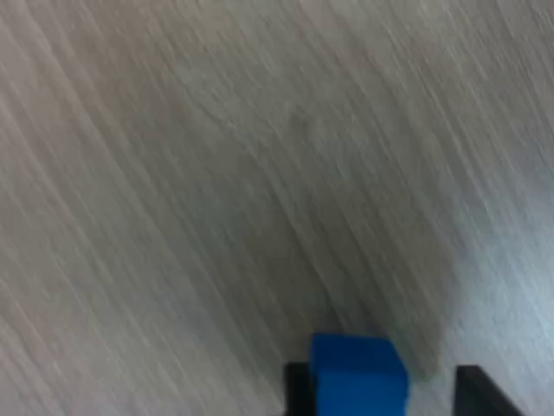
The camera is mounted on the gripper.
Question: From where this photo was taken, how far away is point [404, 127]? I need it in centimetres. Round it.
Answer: 16 cm

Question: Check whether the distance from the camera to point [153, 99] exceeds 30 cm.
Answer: no

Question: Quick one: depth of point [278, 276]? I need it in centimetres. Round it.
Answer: 17 cm

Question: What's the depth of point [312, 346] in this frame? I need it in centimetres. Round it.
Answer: 16 cm

